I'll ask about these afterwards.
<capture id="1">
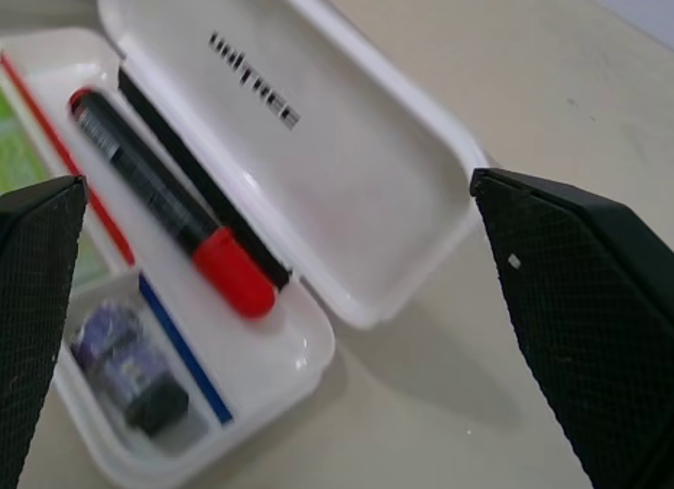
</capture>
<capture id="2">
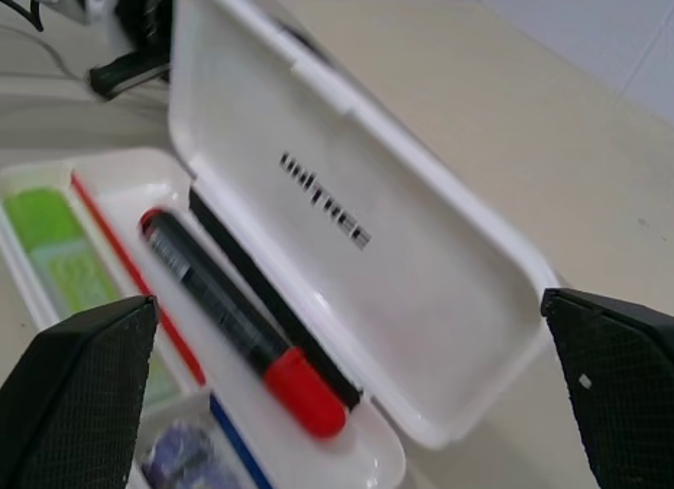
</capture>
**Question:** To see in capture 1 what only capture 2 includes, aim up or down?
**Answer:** up

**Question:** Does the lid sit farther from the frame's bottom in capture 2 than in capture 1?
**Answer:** no

